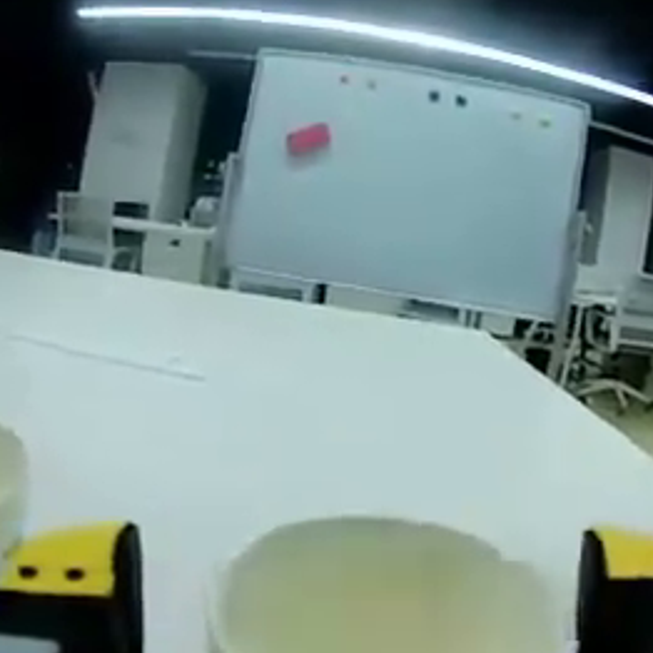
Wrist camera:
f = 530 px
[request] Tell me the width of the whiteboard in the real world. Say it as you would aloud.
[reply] fifty-nine centimetres
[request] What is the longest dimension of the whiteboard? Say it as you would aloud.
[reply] eighty-nine centimetres
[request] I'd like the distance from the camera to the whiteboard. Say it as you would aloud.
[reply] one hundred thirty-one centimetres
